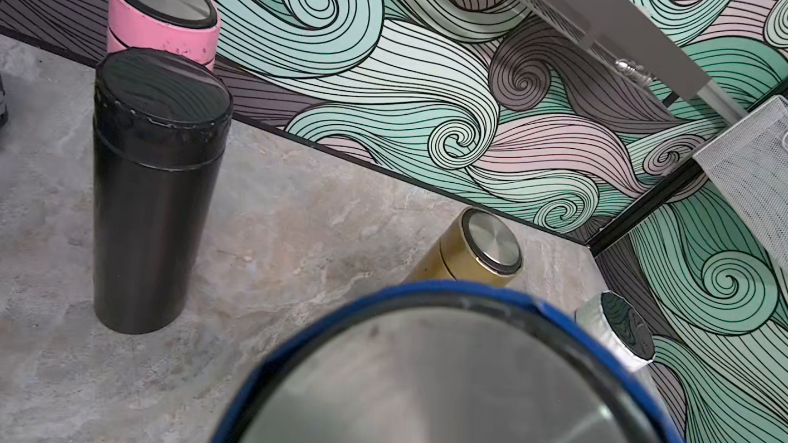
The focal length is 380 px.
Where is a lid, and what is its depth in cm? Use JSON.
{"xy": [163, 103], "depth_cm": 20.1}
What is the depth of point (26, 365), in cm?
27.5
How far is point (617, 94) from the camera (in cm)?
67.3
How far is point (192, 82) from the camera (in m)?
0.22
